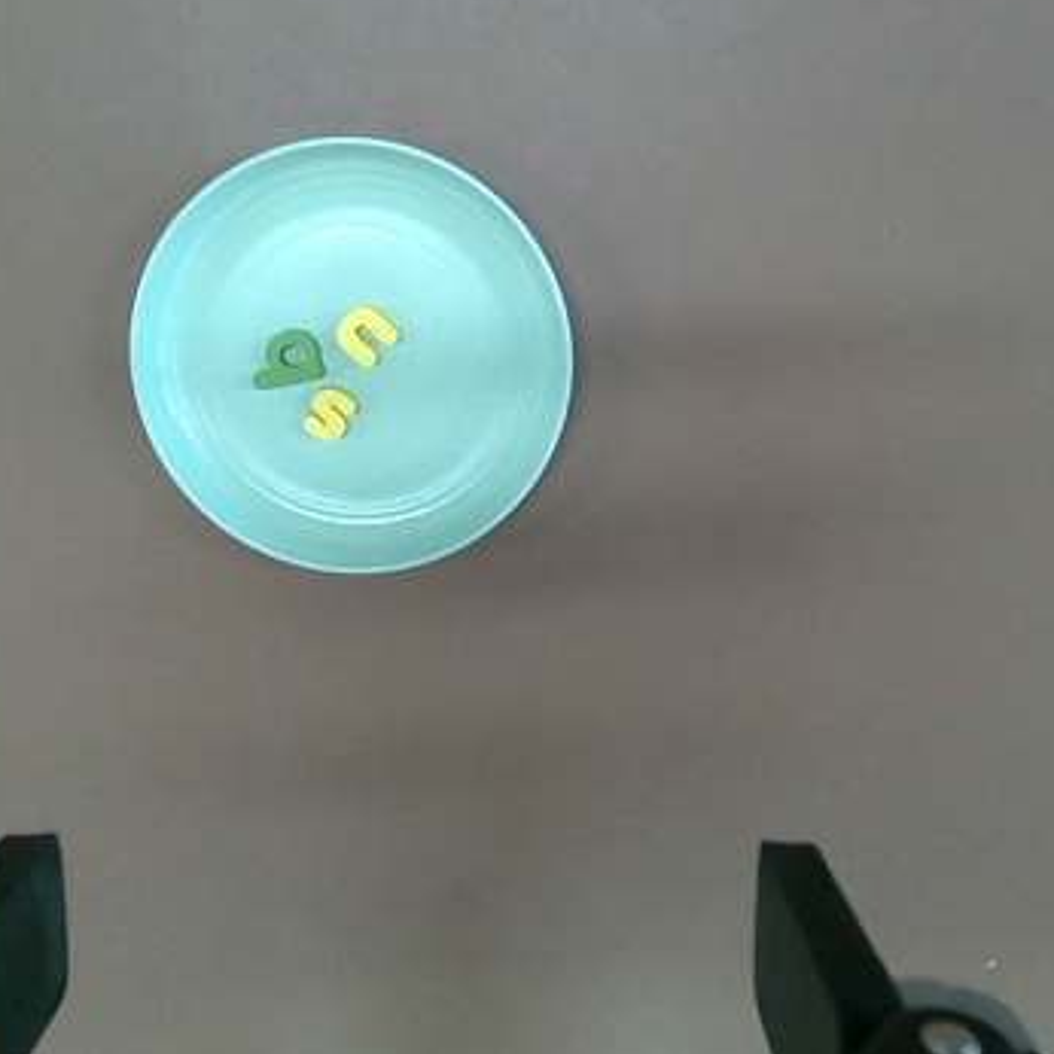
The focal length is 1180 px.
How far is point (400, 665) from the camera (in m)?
0.582
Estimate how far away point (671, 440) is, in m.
0.556
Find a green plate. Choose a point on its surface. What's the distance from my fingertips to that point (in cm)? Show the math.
Where the fingertips would meet: at (423, 872), depth ≈ 16.4 cm
Green plate: at (351, 272), depth ≈ 53.4 cm
Forward = object depth - fingertip depth = 53.4 - 16.4 = 37.0 cm
Right of the fingertips ≈ -5.7 cm
Down from the fingertips ≈ -13.7 cm
Straight-line distance = √(forward² + right² + down²) = √(37.0² + (-5.7)² + (-13.7)²) = 39.9 cm
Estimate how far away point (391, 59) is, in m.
0.520
